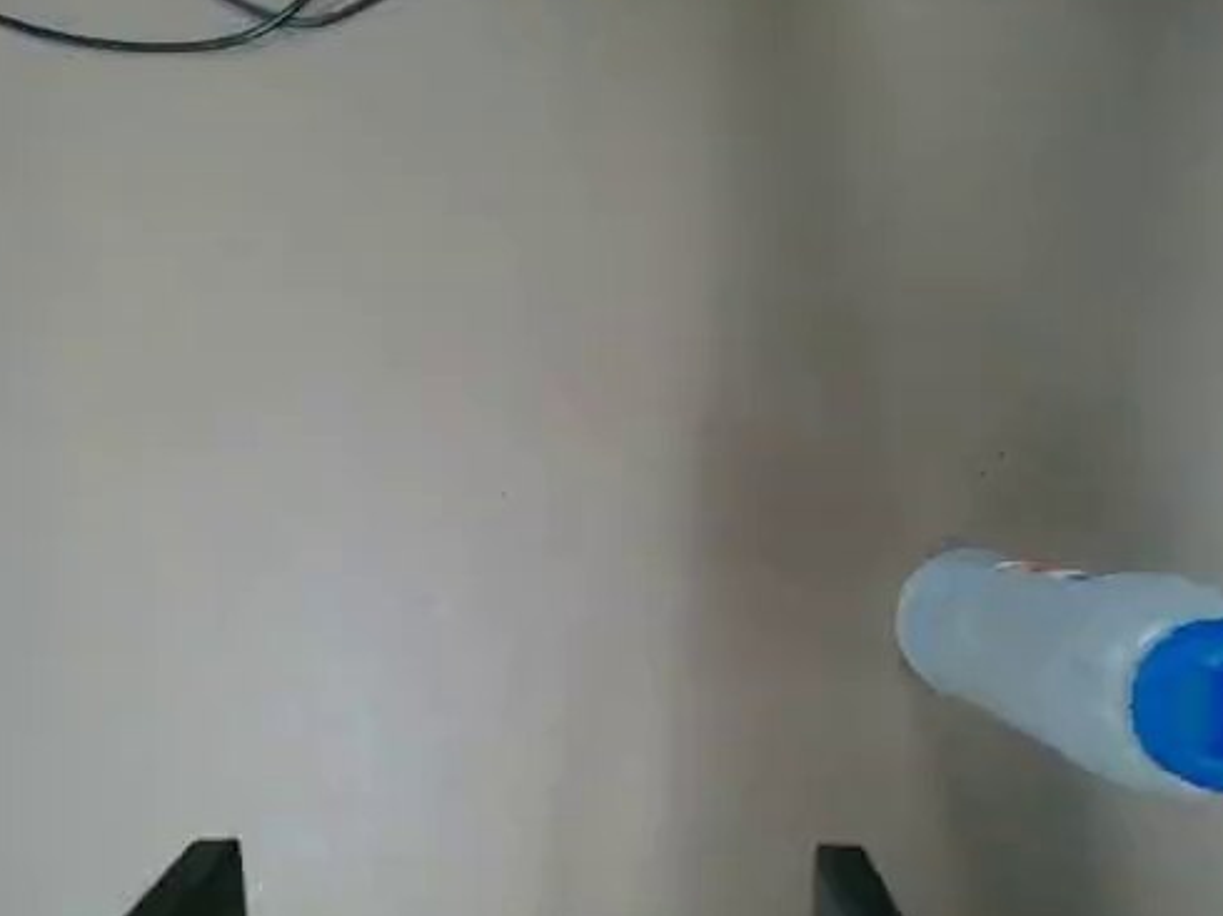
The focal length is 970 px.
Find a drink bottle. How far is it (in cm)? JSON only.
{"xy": [1109, 670], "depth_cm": 37.6}
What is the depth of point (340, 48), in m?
0.56
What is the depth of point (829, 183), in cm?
57.2
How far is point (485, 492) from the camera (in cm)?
57.9
